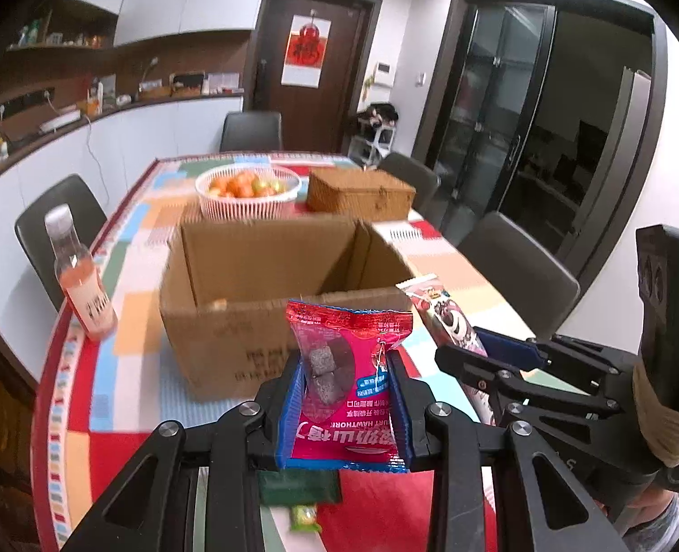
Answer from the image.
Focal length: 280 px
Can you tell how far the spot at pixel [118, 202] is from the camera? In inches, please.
54.9 in
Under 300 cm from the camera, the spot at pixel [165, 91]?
yes
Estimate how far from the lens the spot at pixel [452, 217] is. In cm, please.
180.8 cm
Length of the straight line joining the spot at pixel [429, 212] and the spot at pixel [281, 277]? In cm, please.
188.2 cm
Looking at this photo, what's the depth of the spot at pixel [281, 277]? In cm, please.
37.0 cm
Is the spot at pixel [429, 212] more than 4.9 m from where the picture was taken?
no
